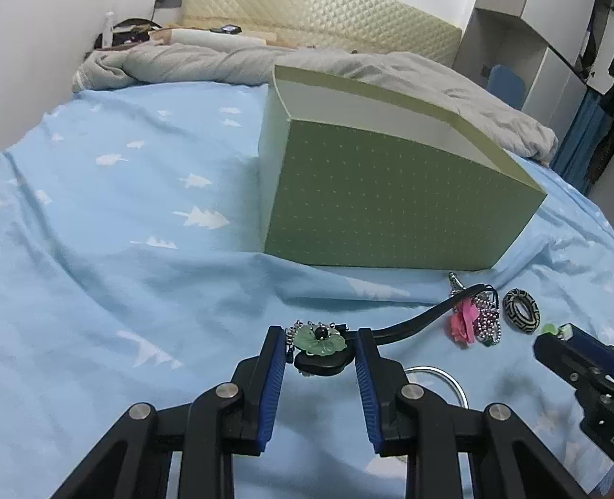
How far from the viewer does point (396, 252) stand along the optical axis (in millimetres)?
227

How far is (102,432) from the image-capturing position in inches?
3.85

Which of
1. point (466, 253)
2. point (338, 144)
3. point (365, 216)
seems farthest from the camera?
point (466, 253)

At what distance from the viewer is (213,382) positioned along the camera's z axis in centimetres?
13.6

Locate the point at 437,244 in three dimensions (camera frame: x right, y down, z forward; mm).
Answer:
(108, -5, 229)

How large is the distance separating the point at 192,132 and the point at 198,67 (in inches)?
13.36

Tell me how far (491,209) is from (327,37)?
5.707ft

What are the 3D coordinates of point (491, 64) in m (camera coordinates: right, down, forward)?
(1.389, -1.442, 1.598)

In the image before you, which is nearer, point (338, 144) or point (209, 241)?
point (338, 144)

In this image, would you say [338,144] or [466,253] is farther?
[466,253]

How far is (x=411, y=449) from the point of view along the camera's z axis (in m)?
0.06

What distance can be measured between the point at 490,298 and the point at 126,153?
420 mm

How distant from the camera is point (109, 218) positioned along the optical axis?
0.21 meters

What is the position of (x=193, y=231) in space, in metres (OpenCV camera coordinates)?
(-0.092, -0.015, 0.226)

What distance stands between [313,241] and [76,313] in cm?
16.7

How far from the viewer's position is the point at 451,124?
0.33 meters

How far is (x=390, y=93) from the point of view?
30.1 centimetres

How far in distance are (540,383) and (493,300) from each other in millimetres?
90

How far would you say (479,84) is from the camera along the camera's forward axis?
1715 mm

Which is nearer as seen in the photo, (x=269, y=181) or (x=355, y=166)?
(x=355, y=166)

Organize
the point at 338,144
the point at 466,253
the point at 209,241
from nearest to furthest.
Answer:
the point at 338,144 < the point at 209,241 < the point at 466,253

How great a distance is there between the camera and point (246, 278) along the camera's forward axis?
180mm

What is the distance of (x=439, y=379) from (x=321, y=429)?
3.42 inches
